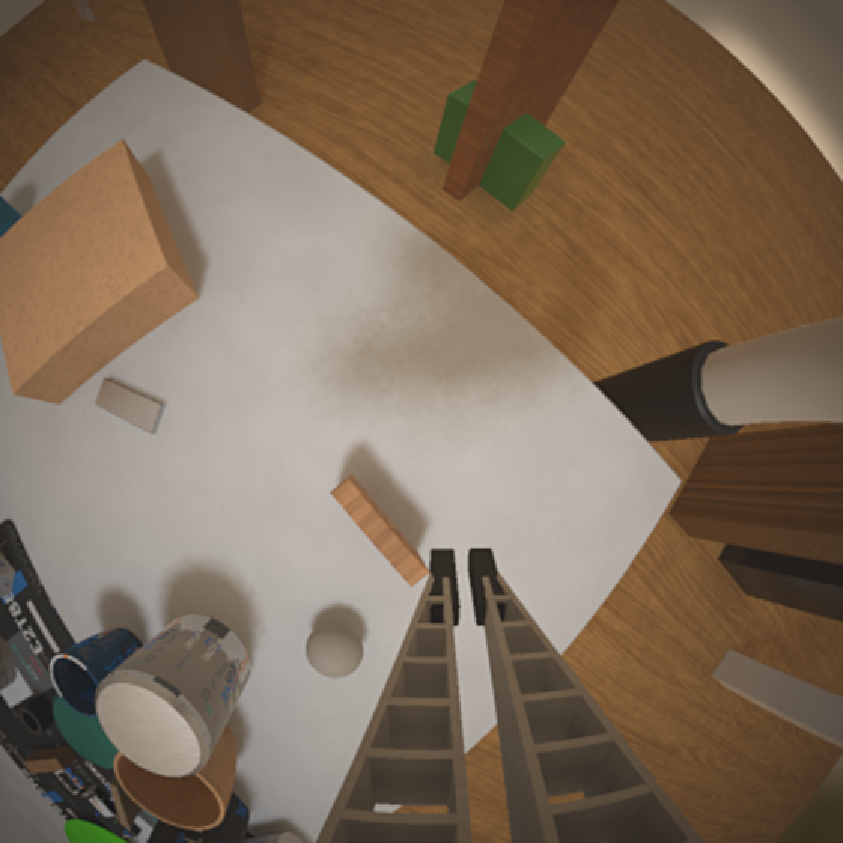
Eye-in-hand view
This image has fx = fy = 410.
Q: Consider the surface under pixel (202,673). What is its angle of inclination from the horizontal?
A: 90 degrees.
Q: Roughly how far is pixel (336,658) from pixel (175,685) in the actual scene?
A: 4.1 inches.
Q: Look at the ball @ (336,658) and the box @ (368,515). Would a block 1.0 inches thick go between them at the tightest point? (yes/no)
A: Yes.
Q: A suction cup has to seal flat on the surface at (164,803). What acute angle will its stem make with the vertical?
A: 88 degrees.
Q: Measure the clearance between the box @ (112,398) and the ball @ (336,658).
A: 7.1 inches.
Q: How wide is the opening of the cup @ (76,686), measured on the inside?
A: 1.8 inches.
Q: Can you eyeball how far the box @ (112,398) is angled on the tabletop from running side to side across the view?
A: 20 degrees.
